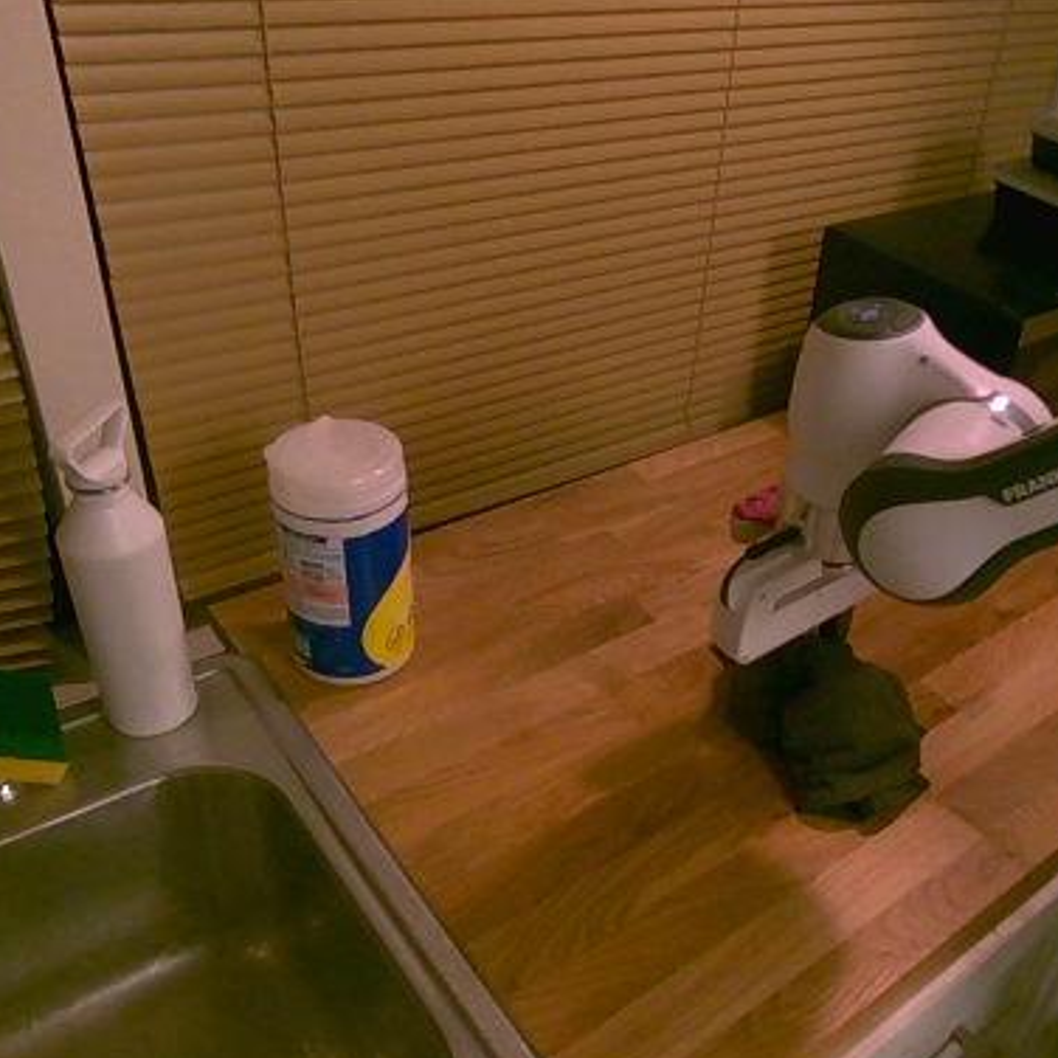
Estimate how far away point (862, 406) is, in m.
0.721
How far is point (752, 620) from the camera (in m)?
0.799
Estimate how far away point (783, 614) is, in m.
0.820
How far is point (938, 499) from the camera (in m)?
0.629
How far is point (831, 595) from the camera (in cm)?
84.6
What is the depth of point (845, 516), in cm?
68.2
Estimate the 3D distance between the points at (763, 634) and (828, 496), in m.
0.117
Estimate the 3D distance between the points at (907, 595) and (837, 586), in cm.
18.0
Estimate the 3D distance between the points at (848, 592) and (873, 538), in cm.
20.9
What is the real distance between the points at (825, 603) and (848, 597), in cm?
2.5
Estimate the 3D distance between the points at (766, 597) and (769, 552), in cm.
3.2
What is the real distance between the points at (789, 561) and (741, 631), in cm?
6.1
